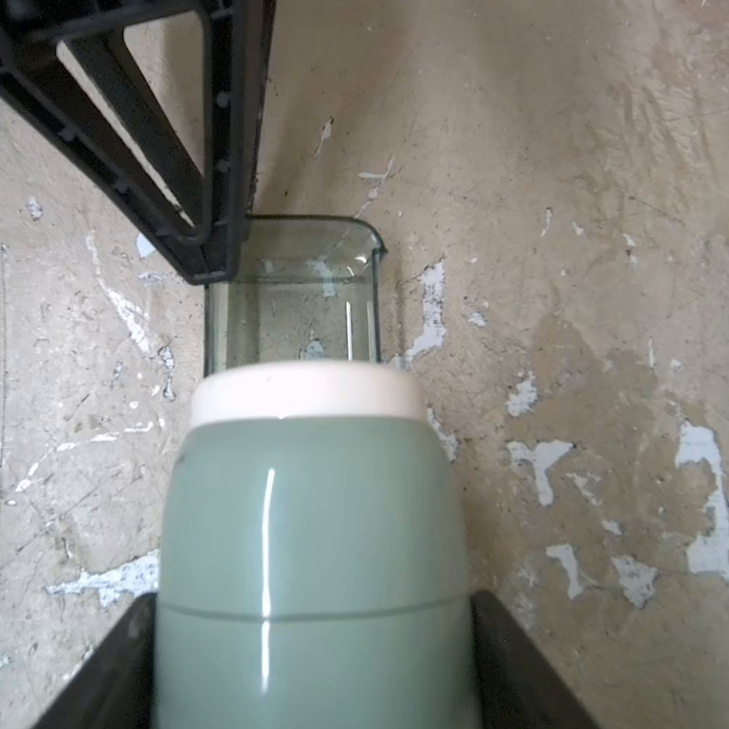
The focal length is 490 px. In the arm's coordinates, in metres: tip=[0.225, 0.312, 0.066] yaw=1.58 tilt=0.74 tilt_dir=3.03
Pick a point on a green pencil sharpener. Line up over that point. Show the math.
Green pencil sharpener: pixel (314, 510)
Going straight down, the gripper lands at: (312, 621)
Gap right in the picture ≈ -0.004 m
Gap up in the picture ≈ 0.020 m
Picture right, in the arm's axes = (cos(yaw), sin(yaw)) = (cos(1.58), sin(1.58)) = (-0.009, 1.000)
Picture up, in the arm's axes = (-sin(yaw), cos(yaw)) = (-1.000, -0.009)
Move = gap right × picture right + gap up × picture up = -0.004 × (-0.009, 1.000) + 0.020 × (-1.000, -0.009) = (-0.020, -0.004) m
Target = tip + move = (0.225, 0.312) + (-0.020, -0.004) = (0.205, 0.308) m
Distance to move = √((-0.020)² + (-0.004)²) = 0.02040 m
Lined up before moving (within 0.02 m)? 0.02040 ≥ 0.02, so no
